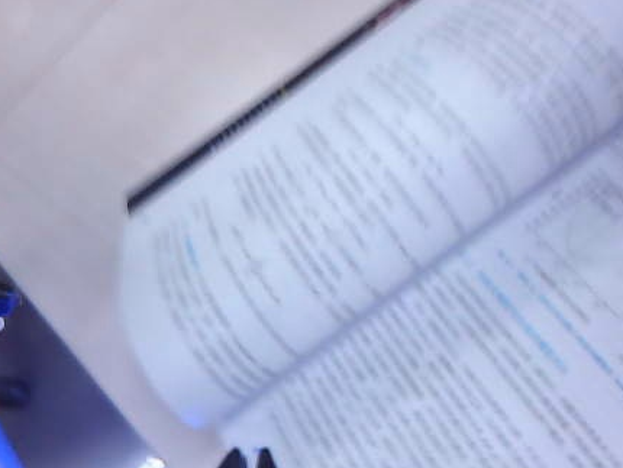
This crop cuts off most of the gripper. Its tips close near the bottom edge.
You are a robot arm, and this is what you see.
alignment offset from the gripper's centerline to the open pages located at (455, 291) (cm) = right by 7, then down by 10
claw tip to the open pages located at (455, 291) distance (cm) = 20
